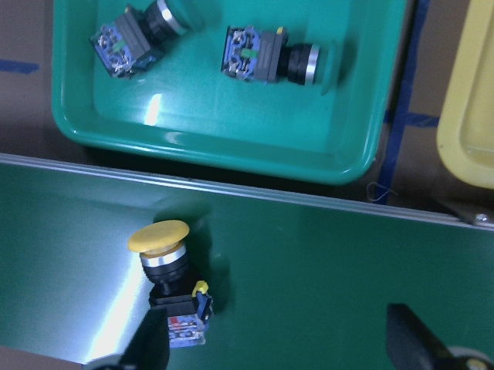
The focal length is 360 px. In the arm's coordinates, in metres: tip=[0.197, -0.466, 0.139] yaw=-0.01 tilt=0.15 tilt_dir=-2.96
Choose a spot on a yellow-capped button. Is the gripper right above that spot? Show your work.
Yellow-capped button: at (157, 238)
Where the gripper would land: (283, 256)
Error right in the picture ~ -0.075 m
Error up in the picture ~ 0.018 m
Picture right, in the arm's axes = (cos(yaw), sin(yaw)) = (cos(-0.01), sin(-0.01)) = (1.000, -0.010)
Picture up, in the arm's axes = (-sin(yaw), cos(yaw)) = (0.010, 1.000)
Move = error right * picture right + error up * picture up = -0.075 * (1.000, -0.010) + 0.018 * (0.010, 1.000) = (-0.075, 0.019) m
Target = tip + move = (0.197, -0.466) + (-0.075, 0.019) = (0.122, -0.447) m
Distance to move = sqrt((-0.075)**2 + 0.019**2) = 0.077 m
Lined up (within 0.02 m)? 0.077 >= 0.02, so no
